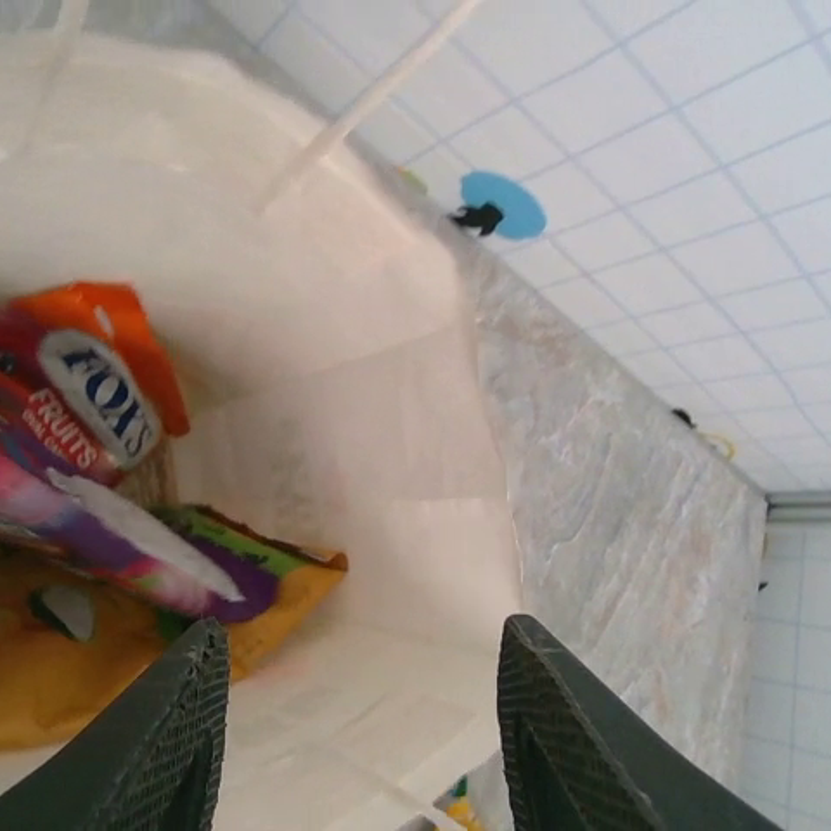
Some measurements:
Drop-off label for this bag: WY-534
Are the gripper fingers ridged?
Yes, they're ridged.
Is the red packet located at (64,388) rightward of where the gripper currently is? Reply YES or NO.
NO
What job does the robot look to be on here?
Packing or unpacking snack packets from a bag
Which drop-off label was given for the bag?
WY-534
What is the projected distance from the fingertips to the red packet located at (64,388) along the approach direction? [inches] Digits only.
7.7
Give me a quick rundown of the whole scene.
A white bag with thin handles sits open on a grey, marbled surface, with several colourful packets inside. Two dark ridged gripper fingers reach in from the bottom edge. White surfaces with a blue grid pattern border the grey area, and there's a blue oval item near the edge.
